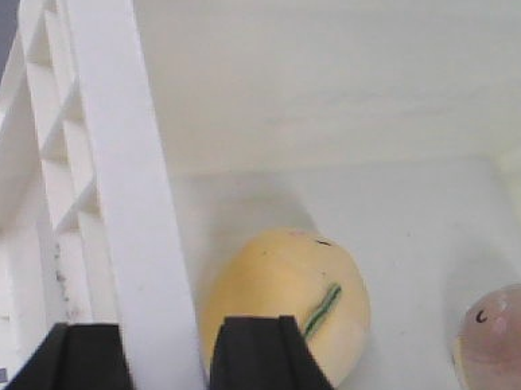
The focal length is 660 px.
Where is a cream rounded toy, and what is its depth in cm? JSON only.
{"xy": [288, 272], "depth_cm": 30.6}
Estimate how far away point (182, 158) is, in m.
0.361
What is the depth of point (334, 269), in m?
0.323
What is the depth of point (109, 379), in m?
0.095
